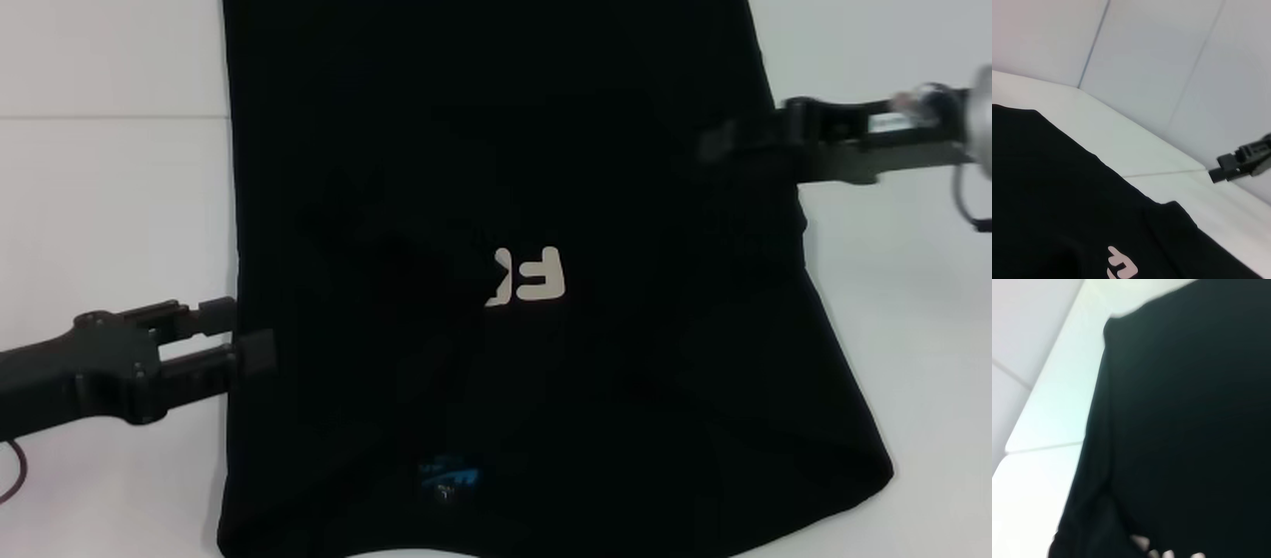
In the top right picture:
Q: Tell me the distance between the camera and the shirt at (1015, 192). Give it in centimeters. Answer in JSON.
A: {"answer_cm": 46.6}
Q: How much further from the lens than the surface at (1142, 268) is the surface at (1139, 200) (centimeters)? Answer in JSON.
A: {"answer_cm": 17.0}
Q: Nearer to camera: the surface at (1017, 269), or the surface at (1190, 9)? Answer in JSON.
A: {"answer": "surface at (1017, 269)"}
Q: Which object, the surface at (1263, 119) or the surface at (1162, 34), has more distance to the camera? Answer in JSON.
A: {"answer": "surface at (1162, 34)"}
